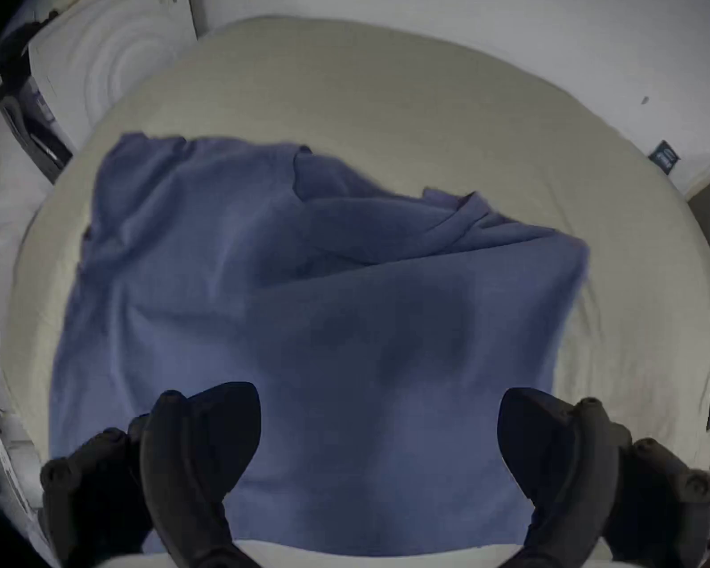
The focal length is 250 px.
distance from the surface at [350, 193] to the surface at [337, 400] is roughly 0.156 meters
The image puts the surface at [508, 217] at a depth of 0.208 meters.
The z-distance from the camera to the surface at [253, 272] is 0.176 meters.
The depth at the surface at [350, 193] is 0.198 meters.
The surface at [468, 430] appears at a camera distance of 0.146 meters.
